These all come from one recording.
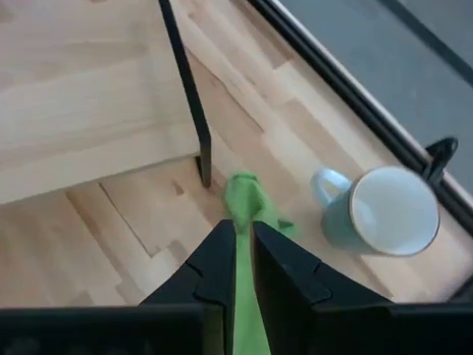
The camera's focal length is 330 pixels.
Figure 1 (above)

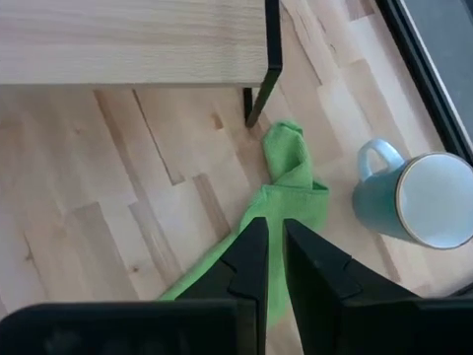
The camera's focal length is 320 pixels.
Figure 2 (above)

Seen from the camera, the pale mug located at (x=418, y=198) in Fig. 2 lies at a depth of 11.6 inches.
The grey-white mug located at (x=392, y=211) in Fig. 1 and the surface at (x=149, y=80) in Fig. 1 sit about 11.0 inches from each other.
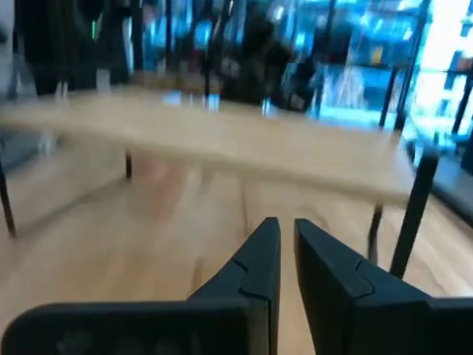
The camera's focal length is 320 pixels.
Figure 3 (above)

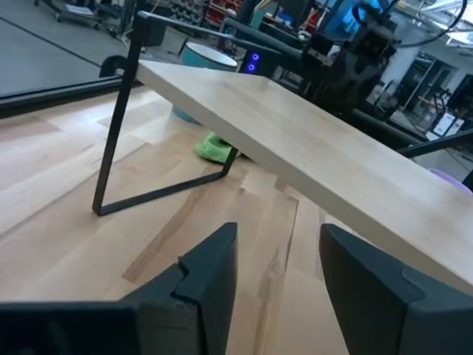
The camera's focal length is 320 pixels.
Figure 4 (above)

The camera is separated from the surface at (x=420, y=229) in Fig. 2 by 11.5 inches.
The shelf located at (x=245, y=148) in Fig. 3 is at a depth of 10.8 inches.
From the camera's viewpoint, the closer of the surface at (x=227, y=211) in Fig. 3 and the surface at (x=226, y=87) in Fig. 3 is the surface at (x=227, y=211) in Fig. 3.
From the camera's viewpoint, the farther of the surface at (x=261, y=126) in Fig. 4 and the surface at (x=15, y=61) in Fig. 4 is the surface at (x=15, y=61) in Fig. 4.
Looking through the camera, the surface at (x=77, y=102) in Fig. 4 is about 20.0 inches away.
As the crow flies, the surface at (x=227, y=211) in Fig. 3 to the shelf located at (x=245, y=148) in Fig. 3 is 8.5 inches.
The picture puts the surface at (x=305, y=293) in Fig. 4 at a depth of 12.9 inches.
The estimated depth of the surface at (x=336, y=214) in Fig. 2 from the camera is 16.0 inches.
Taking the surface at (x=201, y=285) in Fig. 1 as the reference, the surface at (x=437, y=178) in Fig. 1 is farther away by 15.5 inches.
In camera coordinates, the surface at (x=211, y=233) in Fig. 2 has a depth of 15.5 inches.
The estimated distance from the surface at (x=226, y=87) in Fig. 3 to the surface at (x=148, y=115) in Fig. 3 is 8.9 inches.
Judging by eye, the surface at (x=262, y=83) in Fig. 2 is 10.2 inches from the camera.
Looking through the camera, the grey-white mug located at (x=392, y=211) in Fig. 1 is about 13.5 inches away.
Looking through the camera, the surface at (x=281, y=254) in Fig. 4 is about 14.4 inches away.
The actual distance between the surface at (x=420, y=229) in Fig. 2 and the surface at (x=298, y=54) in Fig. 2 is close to 10.6 inches.
